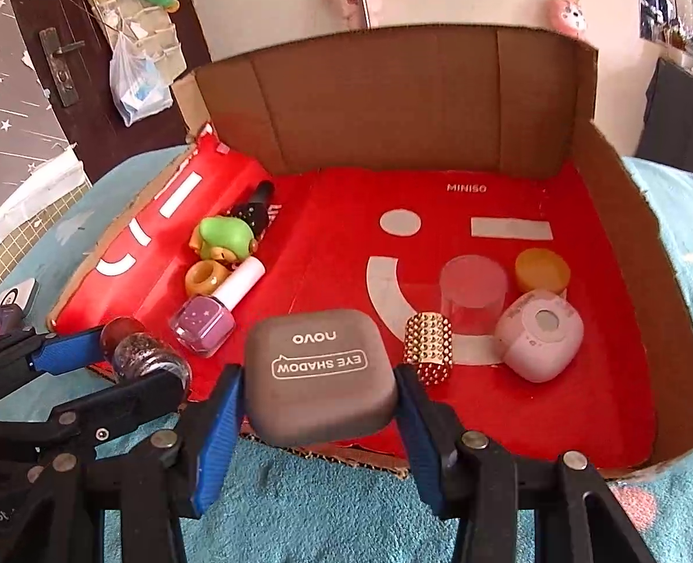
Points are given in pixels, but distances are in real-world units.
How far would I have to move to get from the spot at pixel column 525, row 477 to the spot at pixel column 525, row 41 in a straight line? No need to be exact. about 278 millimetres
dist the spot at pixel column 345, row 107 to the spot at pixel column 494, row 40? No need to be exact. about 143 millimetres
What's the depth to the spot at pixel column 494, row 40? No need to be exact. about 207 millimetres
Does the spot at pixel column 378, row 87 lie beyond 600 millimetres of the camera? no
